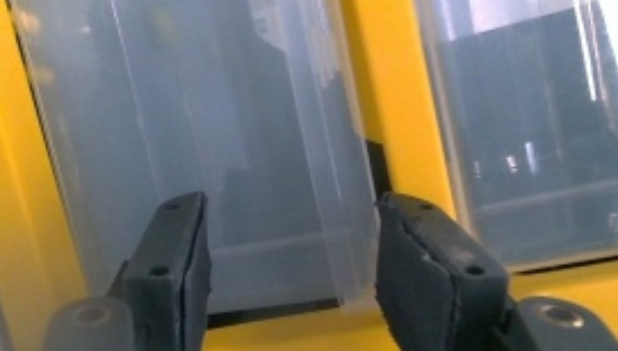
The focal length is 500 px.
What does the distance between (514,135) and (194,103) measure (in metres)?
0.062

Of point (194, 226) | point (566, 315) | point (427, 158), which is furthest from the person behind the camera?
point (427, 158)

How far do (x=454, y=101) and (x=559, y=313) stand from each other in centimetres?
4.4

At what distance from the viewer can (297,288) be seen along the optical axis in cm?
9.9

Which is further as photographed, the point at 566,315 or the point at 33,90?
the point at 33,90

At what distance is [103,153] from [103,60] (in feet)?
0.065

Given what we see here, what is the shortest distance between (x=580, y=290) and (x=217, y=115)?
8.2 cm

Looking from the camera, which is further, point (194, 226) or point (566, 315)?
point (194, 226)

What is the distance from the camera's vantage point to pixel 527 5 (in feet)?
0.319

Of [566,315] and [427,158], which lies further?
[427,158]

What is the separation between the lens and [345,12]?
0.103m

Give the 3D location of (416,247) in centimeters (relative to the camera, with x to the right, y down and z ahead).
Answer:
(1.7, 1.1, 8.0)

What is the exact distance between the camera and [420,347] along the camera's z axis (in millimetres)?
79

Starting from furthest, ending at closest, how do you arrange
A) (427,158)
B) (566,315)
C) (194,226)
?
(427,158), (194,226), (566,315)

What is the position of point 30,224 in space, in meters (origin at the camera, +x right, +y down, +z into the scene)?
(-0.067, 0.012, 0.111)

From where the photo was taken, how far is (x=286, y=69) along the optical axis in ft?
0.312

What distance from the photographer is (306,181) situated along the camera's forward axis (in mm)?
98

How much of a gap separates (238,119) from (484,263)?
2.06 inches

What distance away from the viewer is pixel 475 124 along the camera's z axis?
99mm

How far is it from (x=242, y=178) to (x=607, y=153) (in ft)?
0.222

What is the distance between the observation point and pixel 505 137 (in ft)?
0.323

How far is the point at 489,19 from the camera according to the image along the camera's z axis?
0.098 m

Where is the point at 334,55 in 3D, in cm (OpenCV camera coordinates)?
(0.4, -2.2, 9.6)
